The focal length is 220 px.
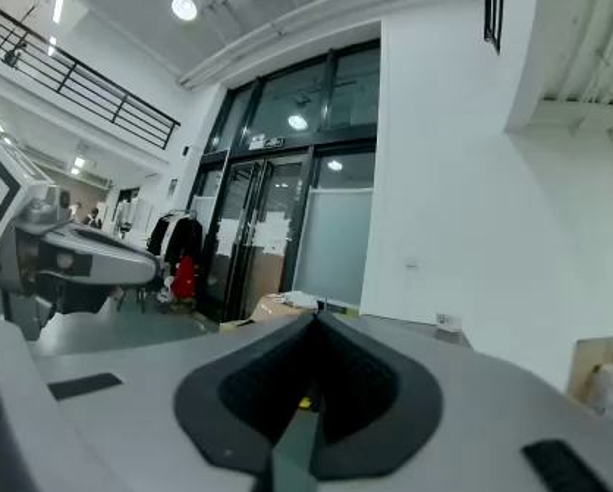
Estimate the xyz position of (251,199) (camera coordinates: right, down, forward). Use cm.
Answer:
(-78.8, -65.1, 306.4)

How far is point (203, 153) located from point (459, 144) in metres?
4.423

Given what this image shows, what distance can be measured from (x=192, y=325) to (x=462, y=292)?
3.020 meters

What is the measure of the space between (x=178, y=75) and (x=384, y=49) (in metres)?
5.233

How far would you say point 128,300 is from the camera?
2841 mm

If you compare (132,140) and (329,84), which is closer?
(329,84)

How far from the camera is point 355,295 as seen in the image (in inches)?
86.03

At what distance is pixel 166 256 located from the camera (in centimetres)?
293.9

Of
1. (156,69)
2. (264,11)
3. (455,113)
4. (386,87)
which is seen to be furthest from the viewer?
(156,69)

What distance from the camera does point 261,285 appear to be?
2.796 metres

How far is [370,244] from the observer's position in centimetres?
183.6

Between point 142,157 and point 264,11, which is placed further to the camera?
point 142,157

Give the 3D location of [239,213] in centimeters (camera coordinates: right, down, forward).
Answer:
(-97.8, -45.3, 316.1)

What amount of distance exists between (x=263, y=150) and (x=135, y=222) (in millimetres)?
3613

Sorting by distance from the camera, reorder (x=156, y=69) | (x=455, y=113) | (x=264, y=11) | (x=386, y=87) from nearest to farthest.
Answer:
(x=455, y=113), (x=386, y=87), (x=264, y=11), (x=156, y=69)

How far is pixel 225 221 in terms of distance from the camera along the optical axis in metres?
3.328

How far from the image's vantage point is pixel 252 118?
143.81 inches

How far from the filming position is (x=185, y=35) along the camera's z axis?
10.555 ft

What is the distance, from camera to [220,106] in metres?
4.144

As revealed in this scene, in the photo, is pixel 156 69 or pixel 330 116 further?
pixel 156 69

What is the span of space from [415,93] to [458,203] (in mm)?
1225

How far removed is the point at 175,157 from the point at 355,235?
168.12 inches

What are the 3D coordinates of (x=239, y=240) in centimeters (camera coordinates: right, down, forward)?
(-92.1, -6.7, 303.5)
